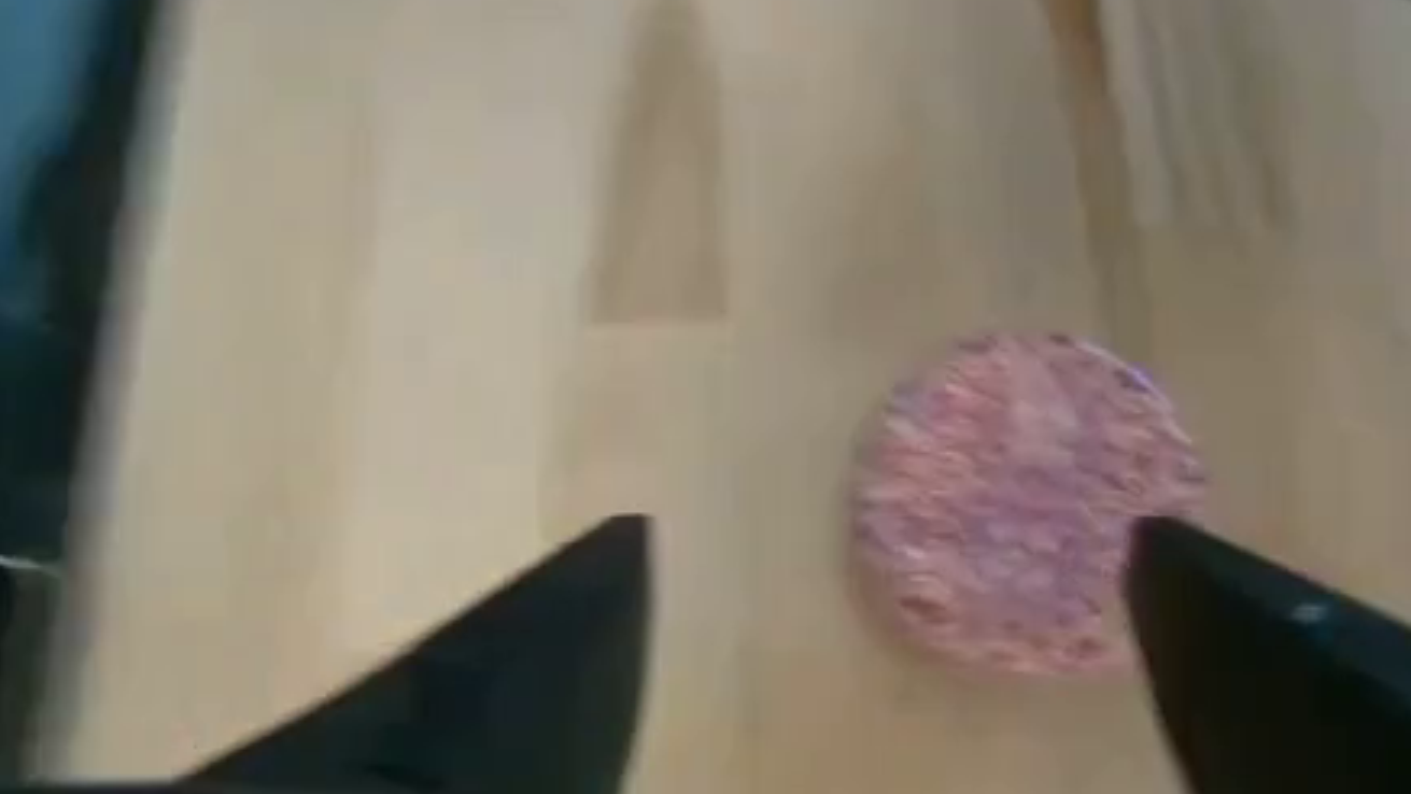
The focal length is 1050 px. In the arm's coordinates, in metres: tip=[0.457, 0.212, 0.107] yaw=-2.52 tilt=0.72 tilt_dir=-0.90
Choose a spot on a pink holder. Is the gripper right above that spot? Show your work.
Pink holder: at (1025, 505)
Going straight down, the gripper lands at: (888, 653)
Error right in the picture ~ 0.029 m
Error up in the picture ~ 0.030 m
Picture right, in the arm's axes = (cos(yaw), sin(yaw)) = (cos(-2.52), sin(-2.52)) = (-0.813, -0.582)
Picture up, in the arm's axes = (-sin(yaw), cos(yaw)) = (0.582, -0.813)
Move = error right * picture right + error up * picture up = 0.029 * (-0.813, -0.582) + 0.030 * (0.582, -0.813) = (-0.006, -0.041) m
Target = tip + move = (0.457, 0.212) + (-0.006, -0.041) = (0.451, 0.171) m
Length of the move = sqrt((-0.006)**2 + (-0.041)**2) = 0.041 m
Lined up (within 0.02 m)? 0.041 >= 0.02, so no
